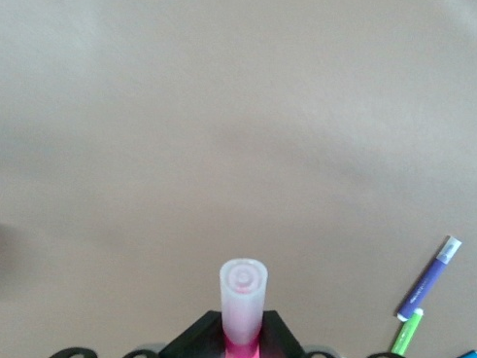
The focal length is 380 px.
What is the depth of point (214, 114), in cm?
39.2
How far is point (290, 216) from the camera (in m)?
0.442
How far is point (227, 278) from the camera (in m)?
0.123
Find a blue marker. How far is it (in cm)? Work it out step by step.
Location: (431, 274)
Edges: (401, 319), (455, 238)
Apparent span = sqrt((455 - 401)**2 + (319 - 238)**2) = 97 px
Real span ~ 12.9 cm
Distance = focal length * real span / apparent span = 380 * 12.9 / 97 = 50.5 cm
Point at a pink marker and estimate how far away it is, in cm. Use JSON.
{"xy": [244, 275], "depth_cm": 12.4}
